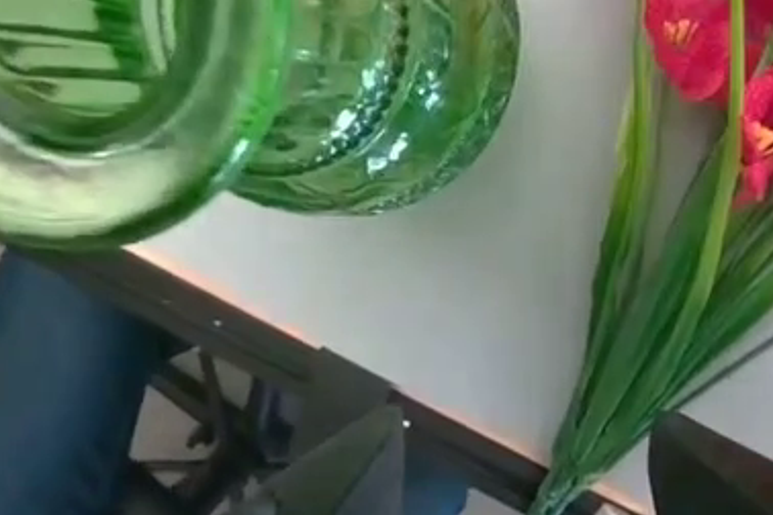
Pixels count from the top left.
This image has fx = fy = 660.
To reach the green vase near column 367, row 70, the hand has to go left.
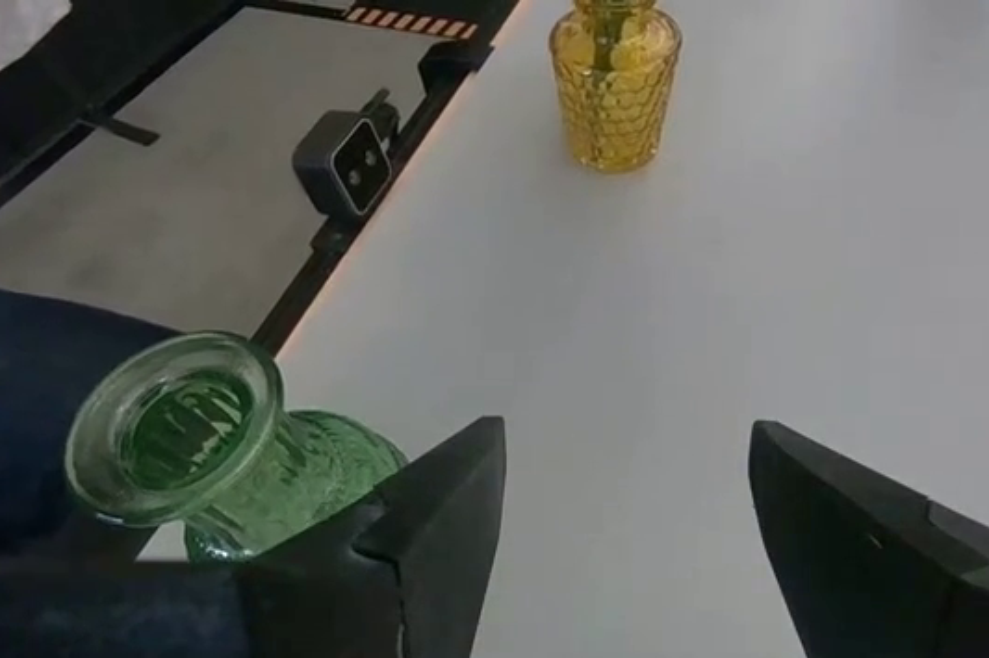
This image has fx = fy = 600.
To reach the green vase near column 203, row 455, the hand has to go left.
